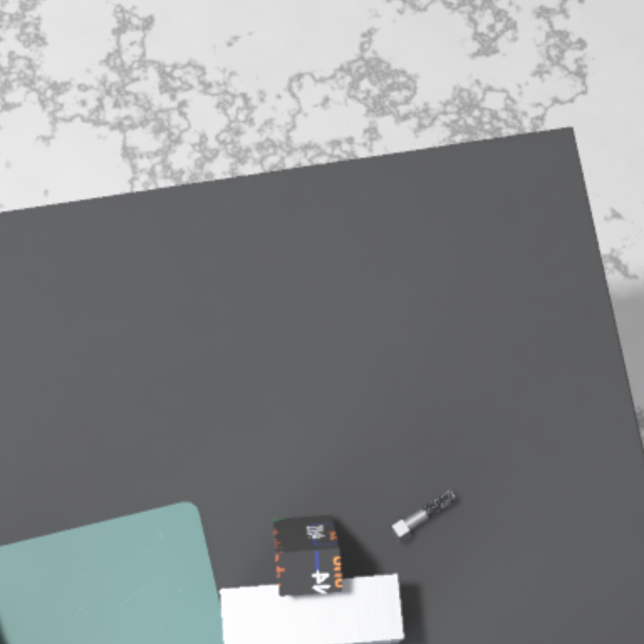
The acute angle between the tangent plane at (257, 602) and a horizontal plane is 0°.
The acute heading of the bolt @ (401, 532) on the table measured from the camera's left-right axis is 33°.
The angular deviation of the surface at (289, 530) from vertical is 23°.
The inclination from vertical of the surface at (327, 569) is 67°.
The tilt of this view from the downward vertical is 15°.
